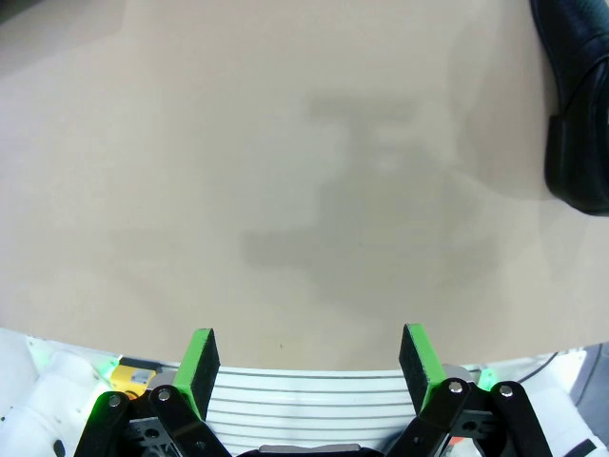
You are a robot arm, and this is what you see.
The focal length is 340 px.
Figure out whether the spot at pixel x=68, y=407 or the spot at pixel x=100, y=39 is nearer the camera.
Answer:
The spot at pixel x=100, y=39
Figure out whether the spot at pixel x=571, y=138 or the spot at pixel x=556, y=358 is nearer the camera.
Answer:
The spot at pixel x=571, y=138
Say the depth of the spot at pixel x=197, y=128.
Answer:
About 25.6 cm
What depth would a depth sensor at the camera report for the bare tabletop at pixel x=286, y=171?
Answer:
About 26.5 cm
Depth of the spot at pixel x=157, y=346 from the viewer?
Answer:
About 32.1 cm
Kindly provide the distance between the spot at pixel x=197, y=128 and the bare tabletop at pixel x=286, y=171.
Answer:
About 8.0 cm
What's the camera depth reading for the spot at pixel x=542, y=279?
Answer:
About 28.6 cm
